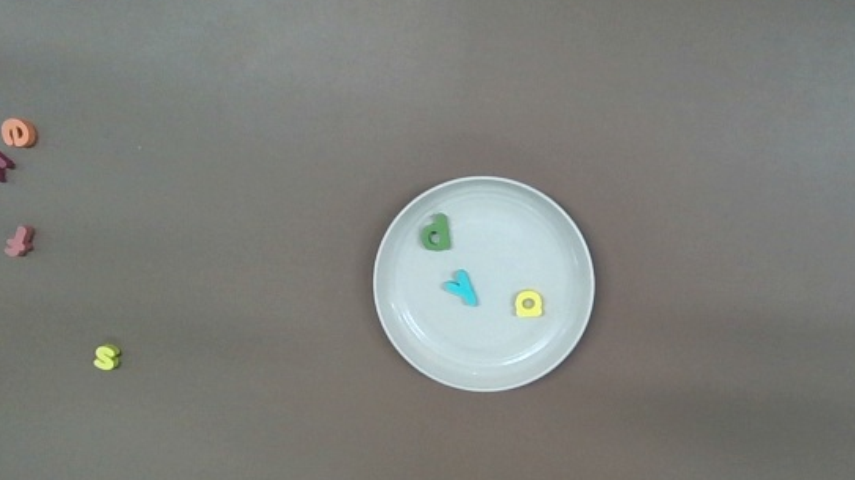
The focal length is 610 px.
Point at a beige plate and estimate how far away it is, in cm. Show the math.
Position in the image: (482, 358)
Endpoints: (373, 284), (595, 284)
Apparent size = 595 - 373 = 222 px
Physical size ≈ 20.1 cm
Depth = focal length × physical size / apparent size = 610 × 20.1 / 222 = 55.2 cm
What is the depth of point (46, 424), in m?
0.628
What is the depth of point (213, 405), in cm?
61.4
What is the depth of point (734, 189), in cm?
54.1
